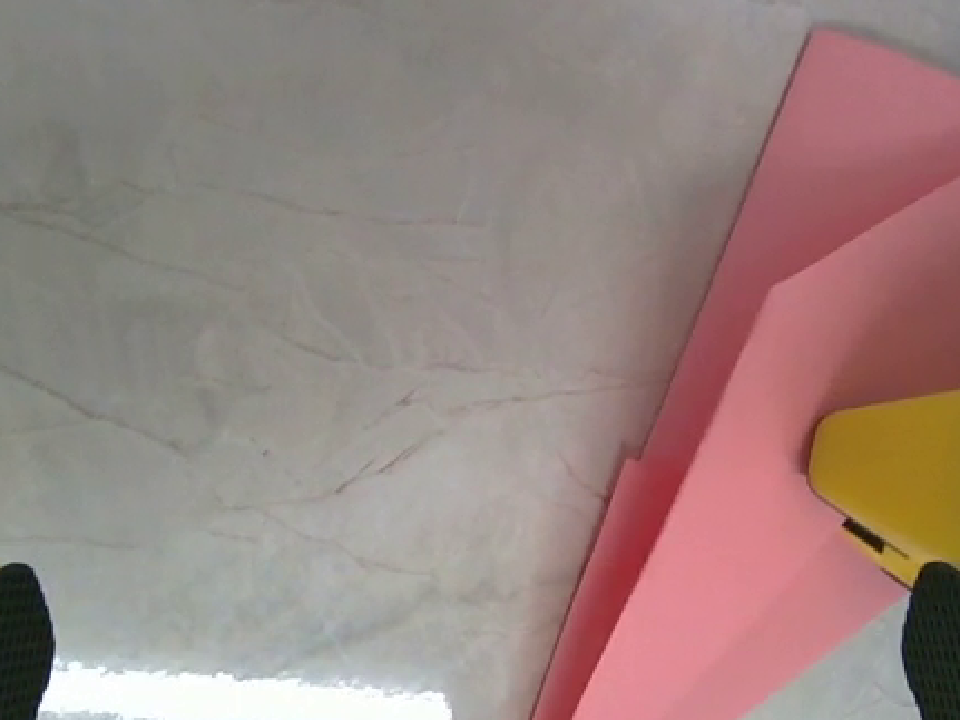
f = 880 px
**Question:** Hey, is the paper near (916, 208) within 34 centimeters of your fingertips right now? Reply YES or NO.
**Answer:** YES.

